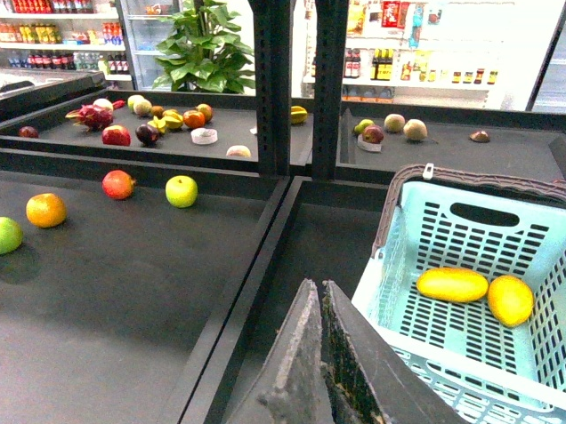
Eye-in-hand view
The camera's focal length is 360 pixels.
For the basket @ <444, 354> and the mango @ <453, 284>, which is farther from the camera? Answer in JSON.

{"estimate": "mango"}

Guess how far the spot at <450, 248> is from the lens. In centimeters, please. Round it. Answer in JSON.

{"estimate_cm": 65}

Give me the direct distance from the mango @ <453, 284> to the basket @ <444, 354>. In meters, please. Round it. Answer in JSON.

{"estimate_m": 0.33}

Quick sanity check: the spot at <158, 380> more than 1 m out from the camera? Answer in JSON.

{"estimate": false}

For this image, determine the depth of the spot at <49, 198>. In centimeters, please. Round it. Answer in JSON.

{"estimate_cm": 85}

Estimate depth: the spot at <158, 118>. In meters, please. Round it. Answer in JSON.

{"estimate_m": 1.56}

